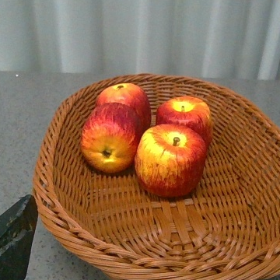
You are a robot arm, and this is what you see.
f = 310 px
Aligning the TCP with the apple basket at (x=119, y=253) requires a shift to the left.
For the fingertips to be even with the apple basket at (x=119, y=253), the arm must advance 4.5 cm.
